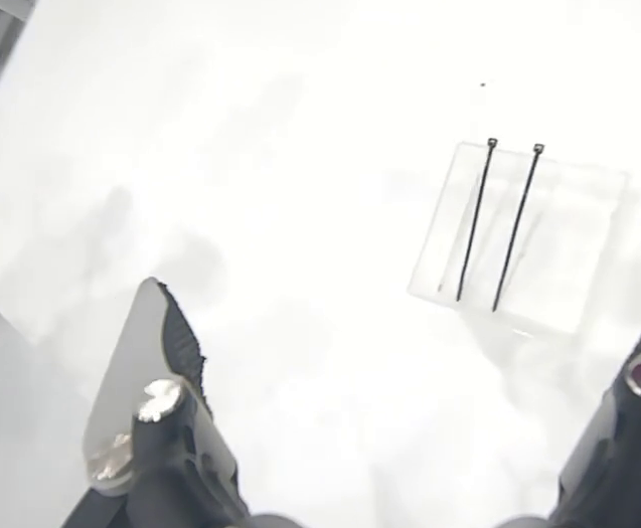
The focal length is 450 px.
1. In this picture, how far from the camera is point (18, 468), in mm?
1532 mm
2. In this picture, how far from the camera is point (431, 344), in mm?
277 mm
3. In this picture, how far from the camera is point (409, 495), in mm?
273 mm
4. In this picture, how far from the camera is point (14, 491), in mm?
1531 mm
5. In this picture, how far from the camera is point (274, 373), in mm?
348 mm
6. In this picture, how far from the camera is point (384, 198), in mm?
311 mm
